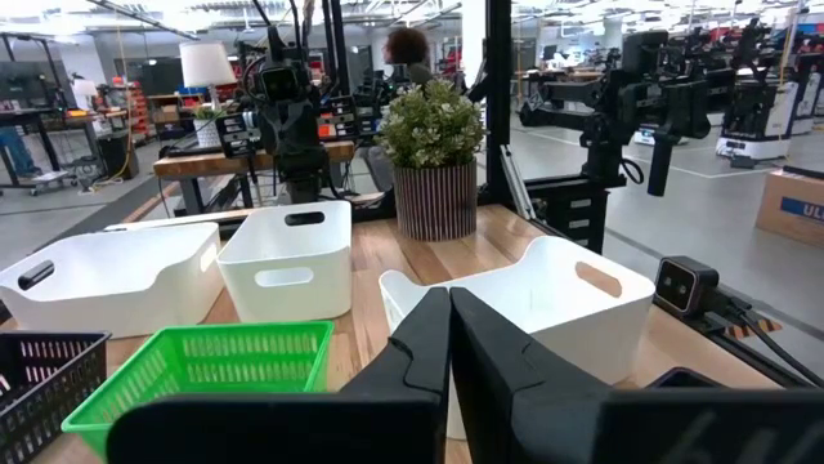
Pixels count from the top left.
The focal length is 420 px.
> Left/right offset of the black basket at <41, 404> with respect to the end effector (millimetres)?
307 mm left
> Is the gripper going to be short of the green basket at <238, 358> even after moving 100 mm in the direction it points? Write 1 for yes and 0 for no.
1
> Estimate how much forward motion is left before the fingertips draw even with the black basket at <41, 404>. Use millimetres.
164 mm
> I need to point straight at the green basket at <238, 358>. How much left/right, how much up/down (millimetres)?
171 mm left, 178 mm down
